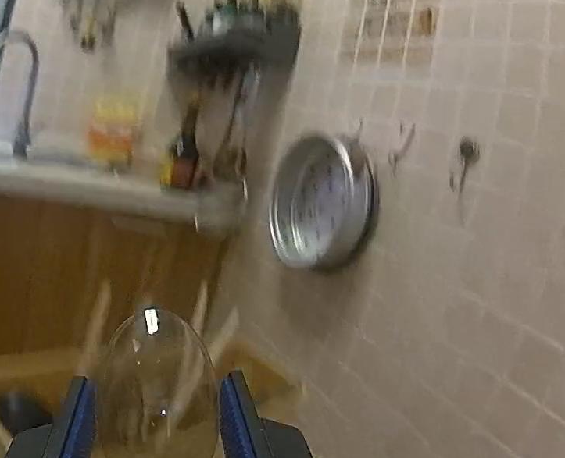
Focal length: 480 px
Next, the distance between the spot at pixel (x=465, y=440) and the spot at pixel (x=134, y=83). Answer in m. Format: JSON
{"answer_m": 1.506}
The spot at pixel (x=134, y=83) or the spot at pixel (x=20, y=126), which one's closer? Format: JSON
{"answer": "spot at pixel (x=20, y=126)"}
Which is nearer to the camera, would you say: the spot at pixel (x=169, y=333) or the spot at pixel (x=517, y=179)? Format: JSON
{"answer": "spot at pixel (x=169, y=333)"}
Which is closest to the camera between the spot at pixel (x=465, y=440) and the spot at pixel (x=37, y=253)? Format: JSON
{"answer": "spot at pixel (x=465, y=440)"}
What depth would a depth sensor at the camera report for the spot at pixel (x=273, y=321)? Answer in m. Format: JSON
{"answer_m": 1.079}
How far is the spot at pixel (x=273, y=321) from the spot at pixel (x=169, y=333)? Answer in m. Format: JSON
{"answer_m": 0.966}
